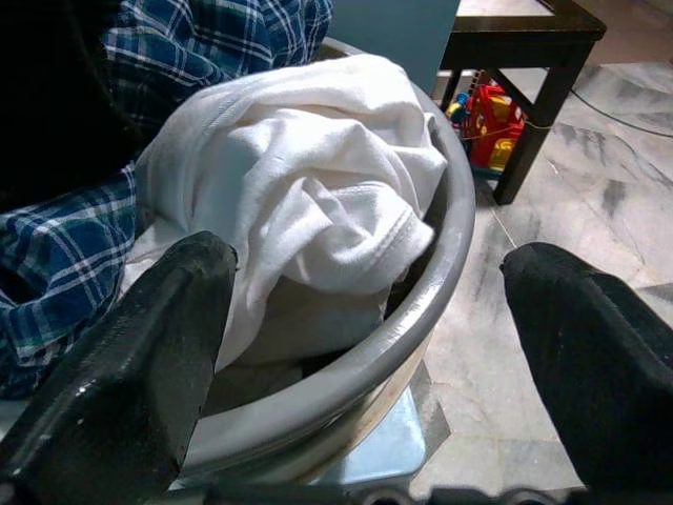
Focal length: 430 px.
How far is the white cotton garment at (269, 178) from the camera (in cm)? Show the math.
True size ≈ 8.4 cm
Endpoints: (225, 84), (323, 291)
Size in pixels = sqrt((323 - 225)^2 + (291 - 84)^2) = 229 px
Distance = focal length * true size / size in pixels = 430 * 8.4 / 229 = 15.8 cm
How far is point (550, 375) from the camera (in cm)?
8.3
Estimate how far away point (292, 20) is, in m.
0.220
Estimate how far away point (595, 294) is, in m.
0.072
